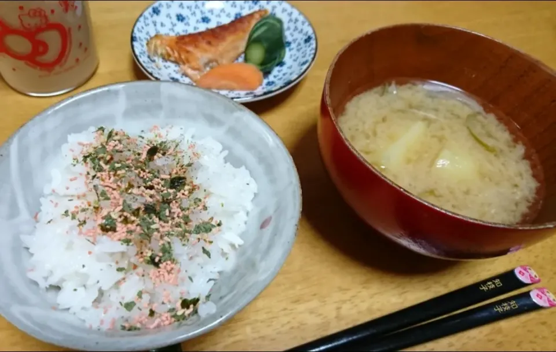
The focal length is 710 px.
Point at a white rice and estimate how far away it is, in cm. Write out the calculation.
Position in the image: (101, 258)
Edges: (28, 274), (252, 197)
Span in pixels = sqrt((252 - 28)**2 + (274 - 197)**2) = 237 px
True span ~ 10.1 cm
Distance = focal length * true span / span in pixels = 710 * 10.1 / 237 = 30.3 cm
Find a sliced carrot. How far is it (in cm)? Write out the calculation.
Position in the image: (231, 77)
Edges: (195, 82), (262, 75)
Span in pixels = sqrt((262 - 195)**2 + (82 - 75)**2) = 67 px
True span ~ 3.7 cm
Distance = focal length * true span / span in pixels = 710 * 3.7 / 67 = 39.2 cm
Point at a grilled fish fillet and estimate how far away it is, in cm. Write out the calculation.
Position in the image: (205, 45)
Edges: (151, 55), (267, 14)
Span in pixels = sqrt((267 - 151)**2 + (55 - 14)**2) = 123 px
True span ~ 7.1 cm
Distance = focal length * true span / span in pixels = 710 * 7.1 / 123 = 41.0 cm
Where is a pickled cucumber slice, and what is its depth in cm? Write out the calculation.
Position in the image: (266, 44)
Edges: (260, 70), (272, 15)
Span in pixels = sqrt((272 - 260)**2 + (70 - 15)**2) = 56 px
True span ~ 3.3 cm
Distance = focal length * true span / span in pixels = 710 * 3.3 / 56 = 41.8 cm
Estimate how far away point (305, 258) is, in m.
0.33
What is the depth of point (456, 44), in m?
0.36
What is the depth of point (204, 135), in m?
0.35
